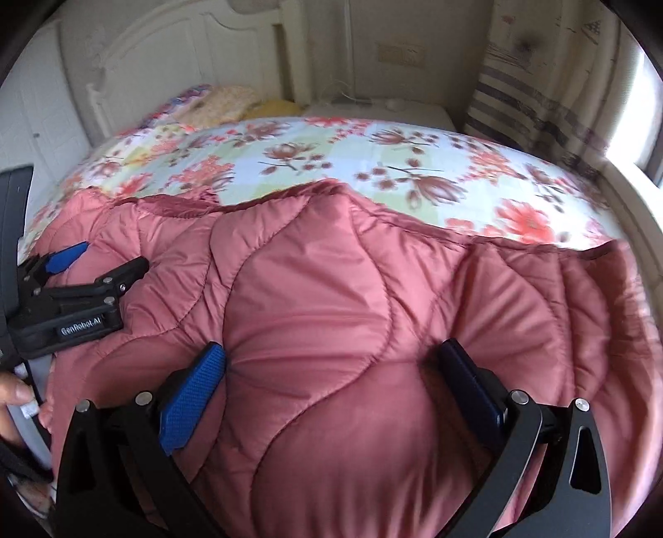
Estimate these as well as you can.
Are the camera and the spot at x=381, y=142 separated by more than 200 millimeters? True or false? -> True
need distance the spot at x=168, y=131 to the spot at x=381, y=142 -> Approx. 44.6 centimeters
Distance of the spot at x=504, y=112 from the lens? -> Approx. 48.4 centimeters
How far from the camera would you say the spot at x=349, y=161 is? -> Approx. 28.5 centimeters
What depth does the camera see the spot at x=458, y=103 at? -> Approx. 74.6 centimeters
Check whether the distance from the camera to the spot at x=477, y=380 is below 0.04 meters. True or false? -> False
